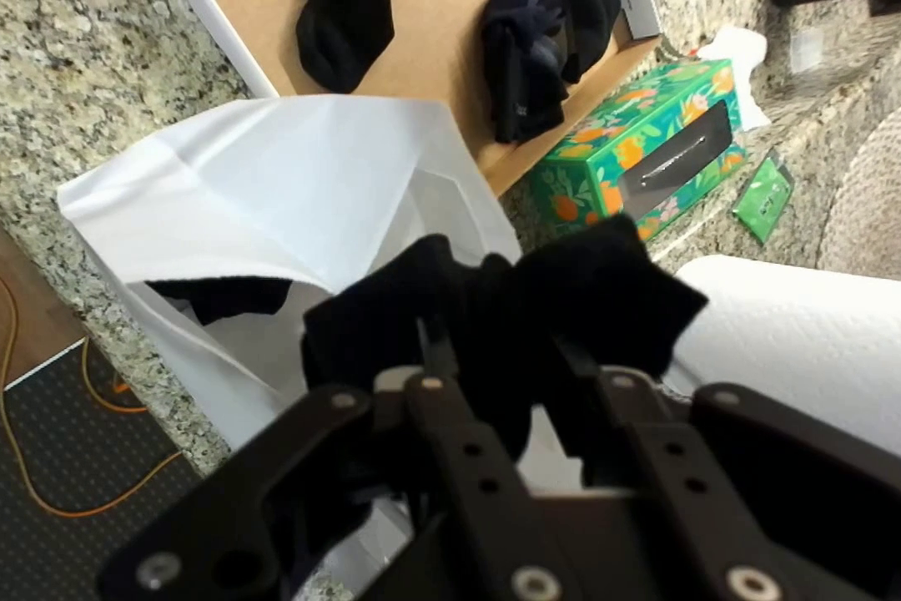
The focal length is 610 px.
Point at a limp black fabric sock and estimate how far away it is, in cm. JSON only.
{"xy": [345, 32], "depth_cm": 51.0}
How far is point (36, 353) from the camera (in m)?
1.219
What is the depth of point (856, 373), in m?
0.468
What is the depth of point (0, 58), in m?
0.409
